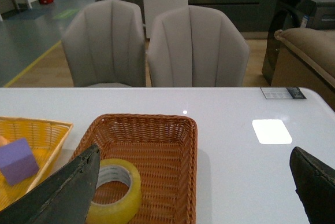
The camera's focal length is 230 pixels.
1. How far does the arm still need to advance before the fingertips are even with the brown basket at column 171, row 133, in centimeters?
35.8
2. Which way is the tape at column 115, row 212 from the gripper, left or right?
left
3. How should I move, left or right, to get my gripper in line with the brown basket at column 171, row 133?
left
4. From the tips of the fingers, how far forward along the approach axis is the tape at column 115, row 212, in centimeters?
15.1
